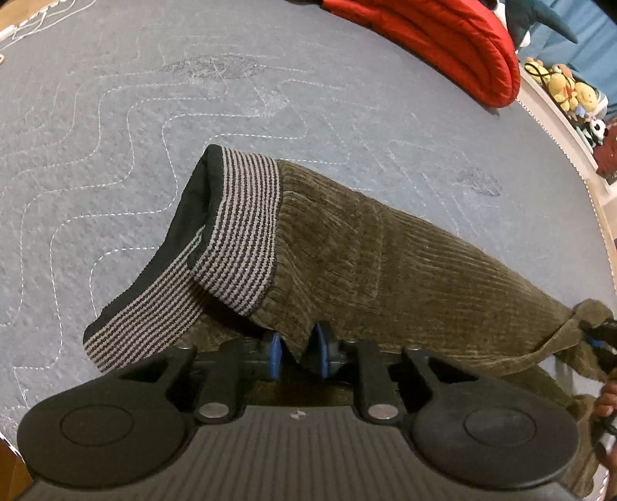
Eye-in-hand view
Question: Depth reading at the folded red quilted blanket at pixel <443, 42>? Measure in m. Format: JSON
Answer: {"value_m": 0.507}

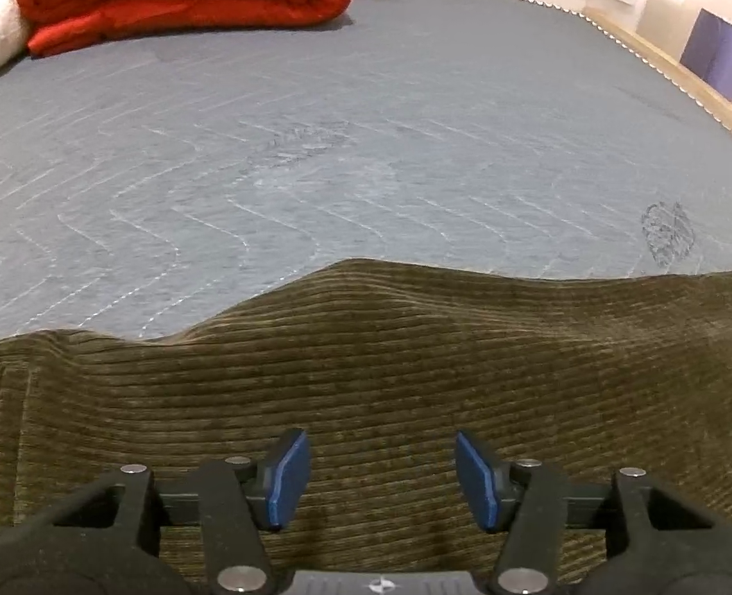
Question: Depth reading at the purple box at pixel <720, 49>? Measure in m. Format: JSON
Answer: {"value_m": 0.959}

